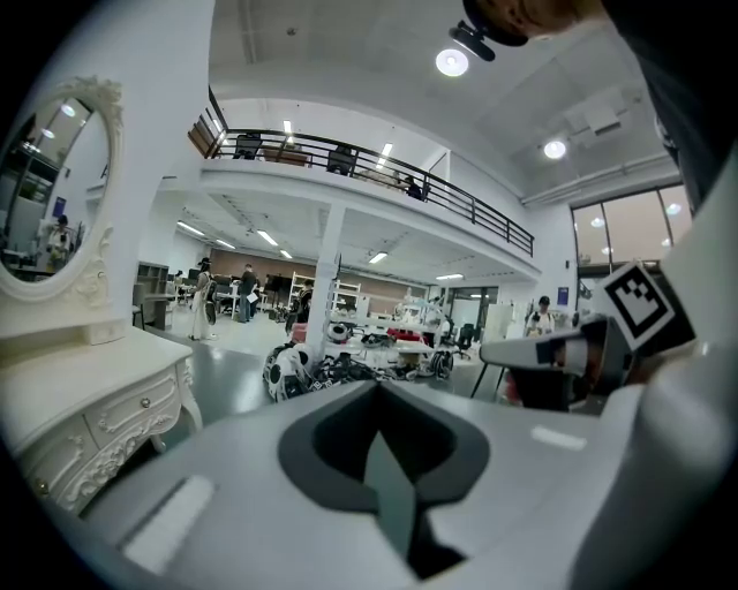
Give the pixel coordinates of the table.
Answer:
(87, 399)

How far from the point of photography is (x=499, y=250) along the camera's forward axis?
3028mm

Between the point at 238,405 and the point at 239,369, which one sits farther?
the point at 239,369

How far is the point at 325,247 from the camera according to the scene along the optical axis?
2239 mm

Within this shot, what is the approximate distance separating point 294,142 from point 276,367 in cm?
316.6

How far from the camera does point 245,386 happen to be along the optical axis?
140.4cm

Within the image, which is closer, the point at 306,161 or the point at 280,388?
the point at 280,388

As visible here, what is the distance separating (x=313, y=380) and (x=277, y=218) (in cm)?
323.0

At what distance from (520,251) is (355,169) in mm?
3724

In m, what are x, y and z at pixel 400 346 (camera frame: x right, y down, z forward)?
(0.497, 0.880, 2.883)

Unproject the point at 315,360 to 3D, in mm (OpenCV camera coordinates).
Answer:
(-701, 817, 2044)

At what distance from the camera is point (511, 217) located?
3.239 metres

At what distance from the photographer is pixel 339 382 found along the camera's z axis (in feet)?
5.442

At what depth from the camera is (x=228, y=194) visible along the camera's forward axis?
2049mm

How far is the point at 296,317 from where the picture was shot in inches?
132.59

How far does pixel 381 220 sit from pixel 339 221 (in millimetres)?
706

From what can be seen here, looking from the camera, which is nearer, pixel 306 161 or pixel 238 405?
pixel 238 405

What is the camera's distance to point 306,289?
11.494 feet
